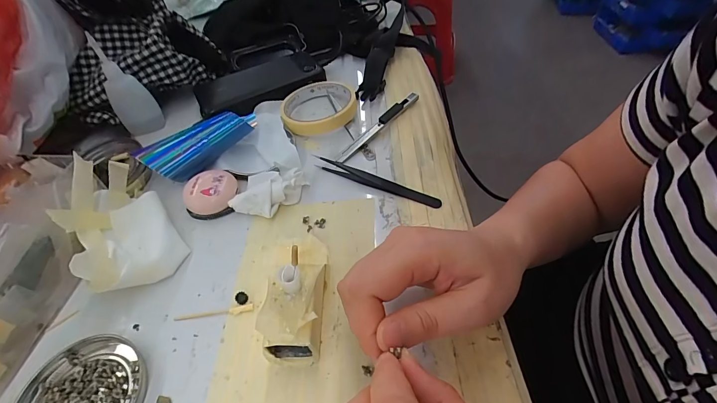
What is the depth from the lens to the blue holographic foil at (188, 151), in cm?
34.1
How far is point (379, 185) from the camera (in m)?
0.32
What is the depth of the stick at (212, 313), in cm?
25.8
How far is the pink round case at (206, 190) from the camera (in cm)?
32.5
